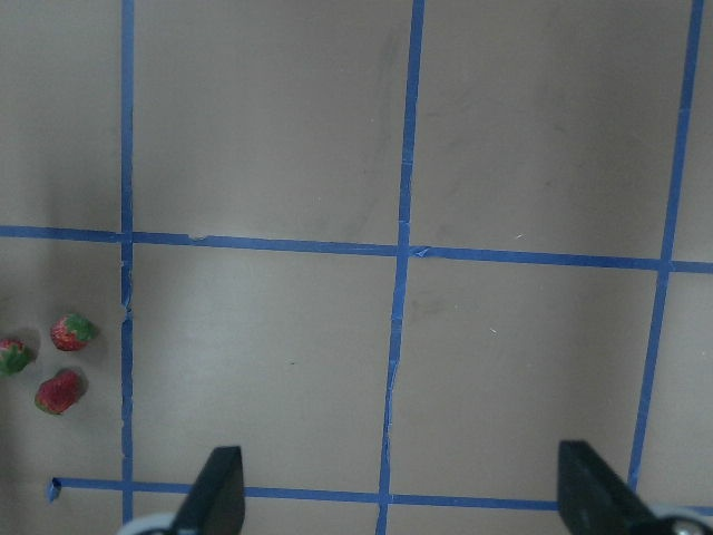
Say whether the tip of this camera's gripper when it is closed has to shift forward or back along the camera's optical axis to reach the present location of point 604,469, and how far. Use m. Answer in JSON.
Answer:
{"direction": "back", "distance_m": 0.034}

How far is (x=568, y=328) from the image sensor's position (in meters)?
0.471

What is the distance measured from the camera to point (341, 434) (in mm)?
484

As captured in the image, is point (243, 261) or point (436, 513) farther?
point (436, 513)

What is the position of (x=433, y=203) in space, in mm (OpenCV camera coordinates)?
(67, -58, 454)

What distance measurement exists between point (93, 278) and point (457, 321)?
12.94 inches

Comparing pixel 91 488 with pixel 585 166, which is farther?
pixel 91 488

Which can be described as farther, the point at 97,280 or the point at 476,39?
the point at 97,280

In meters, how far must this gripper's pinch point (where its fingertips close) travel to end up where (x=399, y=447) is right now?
0.345

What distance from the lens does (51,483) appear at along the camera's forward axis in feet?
1.600

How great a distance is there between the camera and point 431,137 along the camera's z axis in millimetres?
445

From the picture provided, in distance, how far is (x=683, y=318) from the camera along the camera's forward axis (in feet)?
1.544

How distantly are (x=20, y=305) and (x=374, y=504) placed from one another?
14.75 inches

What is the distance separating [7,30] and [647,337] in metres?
0.619

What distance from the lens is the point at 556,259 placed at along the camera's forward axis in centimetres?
46.2

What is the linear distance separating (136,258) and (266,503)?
0.854 ft

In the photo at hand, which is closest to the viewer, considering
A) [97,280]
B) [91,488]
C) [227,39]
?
[227,39]

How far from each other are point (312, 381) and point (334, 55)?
0.287 metres

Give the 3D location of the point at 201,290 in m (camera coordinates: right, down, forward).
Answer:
(-0.140, 0.019, 0.463)

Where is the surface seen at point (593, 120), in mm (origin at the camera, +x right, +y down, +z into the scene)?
(202, -128, 444)

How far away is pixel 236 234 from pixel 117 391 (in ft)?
0.607

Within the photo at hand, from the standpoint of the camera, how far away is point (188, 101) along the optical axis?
0.439 m

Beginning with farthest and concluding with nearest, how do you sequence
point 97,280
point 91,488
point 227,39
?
point 91,488 → point 97,280 → point 227,39

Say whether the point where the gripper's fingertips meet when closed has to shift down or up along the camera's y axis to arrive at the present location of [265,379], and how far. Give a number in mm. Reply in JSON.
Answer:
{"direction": "down", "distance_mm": 44}

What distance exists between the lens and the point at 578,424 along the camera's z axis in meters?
0.485

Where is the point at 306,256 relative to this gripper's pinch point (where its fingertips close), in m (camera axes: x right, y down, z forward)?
(-0.058, -0.069, 0.299)

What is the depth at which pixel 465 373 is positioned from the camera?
0.476 m
